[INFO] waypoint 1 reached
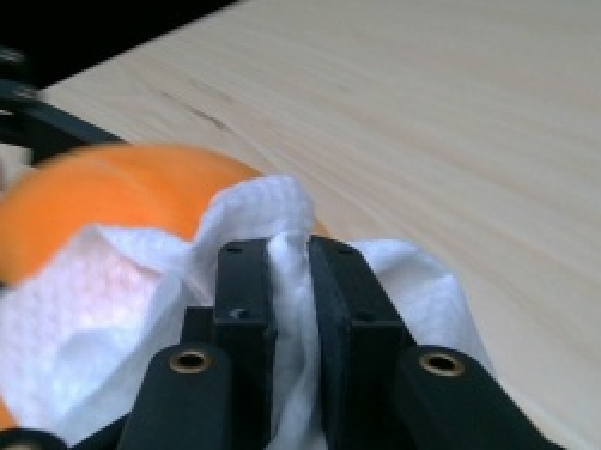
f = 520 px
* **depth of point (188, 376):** 6.3 centimeters
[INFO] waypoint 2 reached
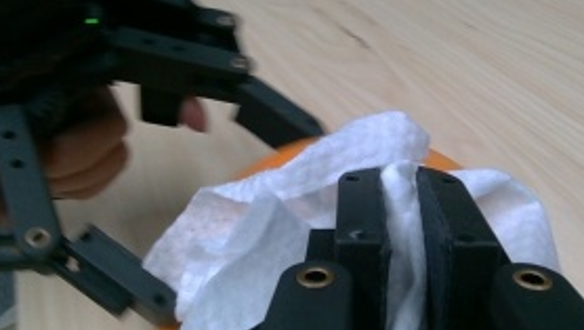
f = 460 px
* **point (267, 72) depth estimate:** 35.8 centimeters
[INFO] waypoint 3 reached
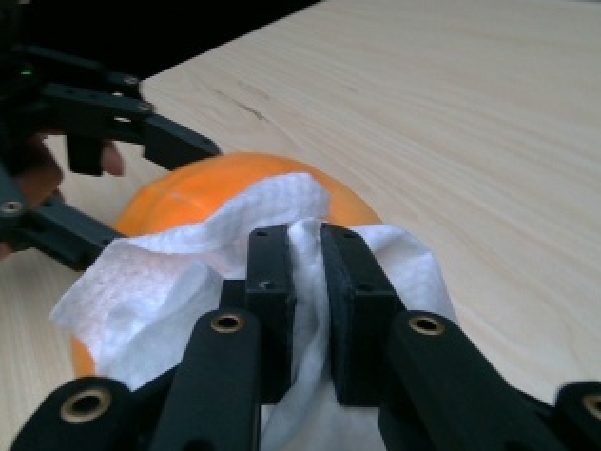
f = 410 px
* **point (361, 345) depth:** 7.4 centimeters
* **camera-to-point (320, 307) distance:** 8.8 centimeters
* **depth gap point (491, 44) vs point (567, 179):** 14.2 centimeters
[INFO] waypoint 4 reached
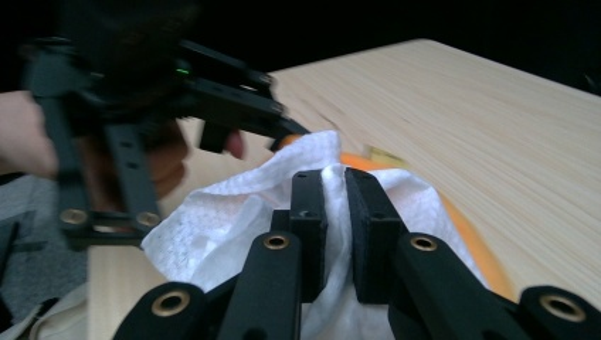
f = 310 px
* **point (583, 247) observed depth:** 22.6 centimeters
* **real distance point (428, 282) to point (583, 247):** 25.5 centimeters
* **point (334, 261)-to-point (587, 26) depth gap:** 109.8 centimeters
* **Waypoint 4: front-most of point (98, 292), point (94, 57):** point (94, 57)
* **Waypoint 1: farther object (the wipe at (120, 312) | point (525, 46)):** point (525, 46)
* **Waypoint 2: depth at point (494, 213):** 9.9 centimeters
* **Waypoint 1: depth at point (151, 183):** 12.2 centimeters
